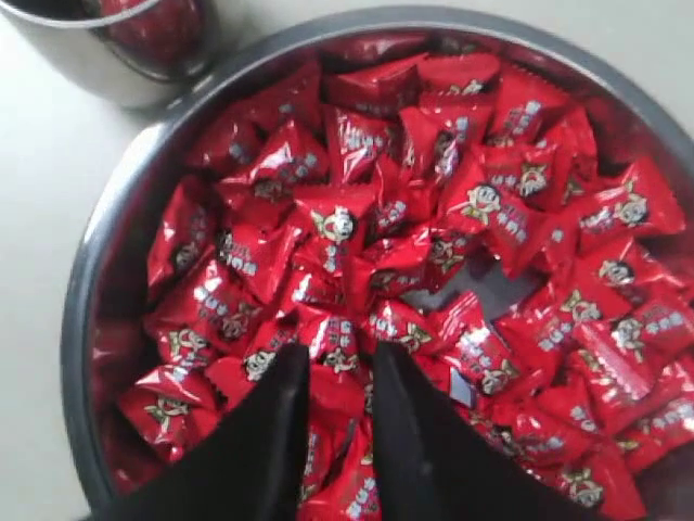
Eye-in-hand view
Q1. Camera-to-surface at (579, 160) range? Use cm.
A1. Roughly 20.0 centimeters

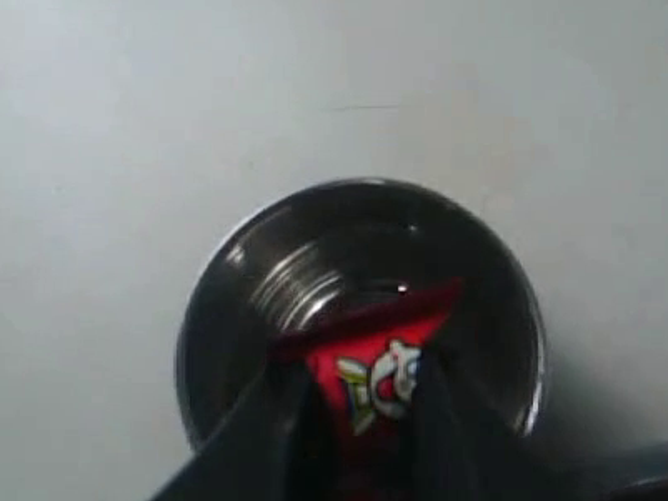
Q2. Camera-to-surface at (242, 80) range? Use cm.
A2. Roughly 24.8 centimeters

